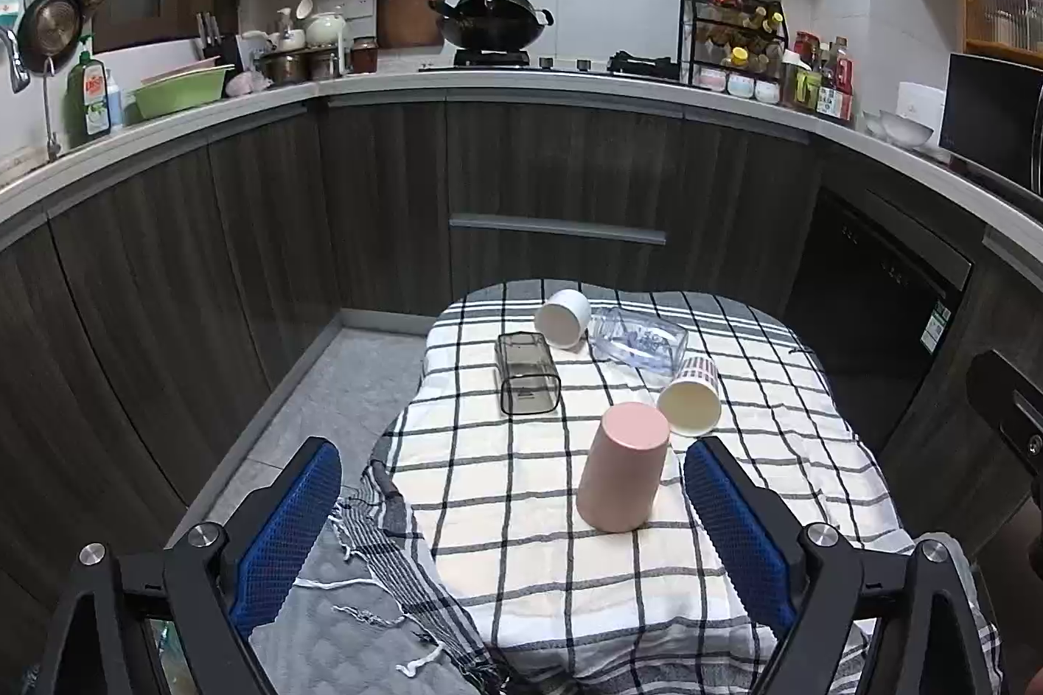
(1) If the image is read out row by row starting from the top, is the white cup at (562, 318) reached before the pink cup at (621, 468)? Answer in JSON.
Solution: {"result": "yes"}
(2) If a scanner read the photo column by column starting from the left, which would it reach first: the striped paper cup at (691, 395) or the smoky square tumbler at (527, 374)? Answer in JSON.
Solution: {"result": "the smoky square tumbler"}
(3) Once the image is turned upside down by a half-turn rotation, is the smoky square tumbler at (527, 374) on the right or left of the striped paper cup at (691, 395)? Answer in JSON.
Solution: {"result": "right"}
